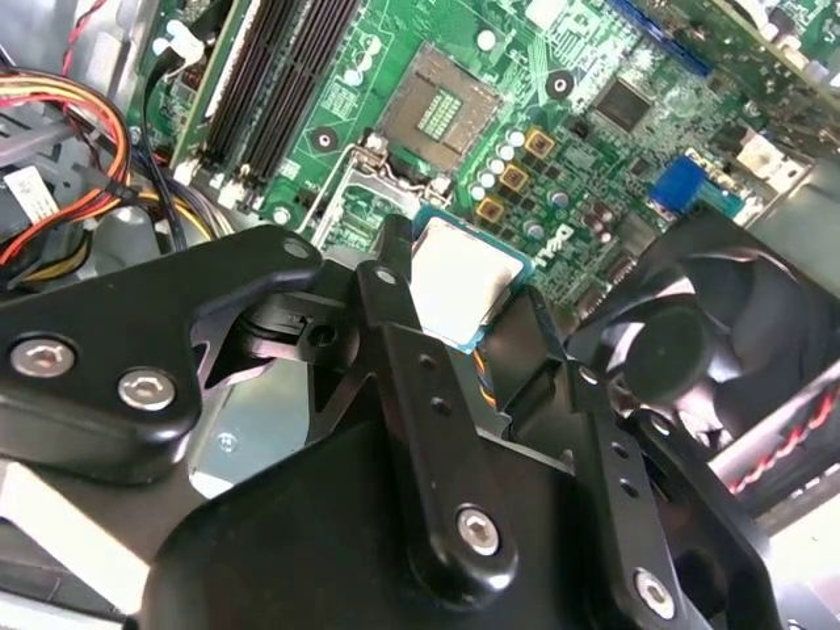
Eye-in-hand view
Give your best guess for how wide the chip located at <622, 105> is. -> about 0.015 metres
Please estimate the real-world length of the chip located at <622, 105>, taking its longest visible dimension. -> about 0.022 metres
the black fan located at <713, 334> or the chip located at <622, 105> nearer to camera -> the black fan
